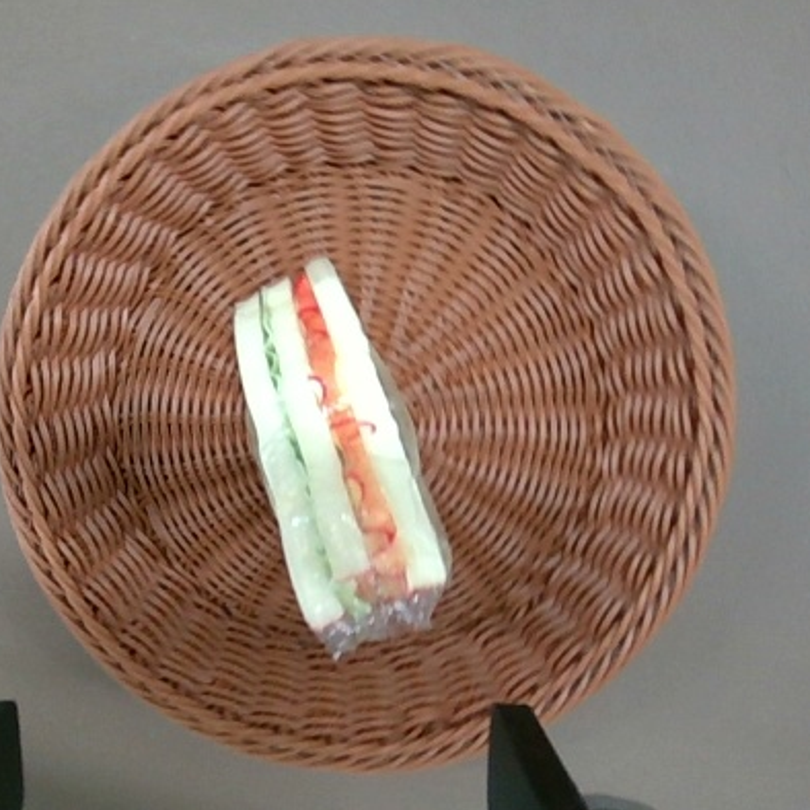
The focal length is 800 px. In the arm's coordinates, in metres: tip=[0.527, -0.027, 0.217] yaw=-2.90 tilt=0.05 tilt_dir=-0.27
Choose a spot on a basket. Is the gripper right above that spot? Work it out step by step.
Basket: at (582, 369)
Where the gripper would land: (292, 585)
Gap right in the picture: about 0.121 m
Gap up in the picture: about 0.064 m
Picture right, in the arm's axes = (cos(yaw), sin(yaw)) = (cos(-2.90), sin(-2.90)) = (-0.971, -0.239)
Picture up, in the arm's axes = (-sin(yaw), cos(yaw)) = (0.239, -0.971)
Move = gap right * picture right + gap up * picture up = 0.121 * (-0.971, -0.239) + 0.064 * (0.239, -0.971) = (-0.102, -0.091) m
Goal = tip + move = (0.527, -0.027) + (-0.102, -0.091) = (0.425, -0.118) m
Distance to move = sqrt((-0.102)^2 + (-0.091)^2) = 0.137 m
Lined up (within 0.02 m)? 0.137 >= 0.02, so no
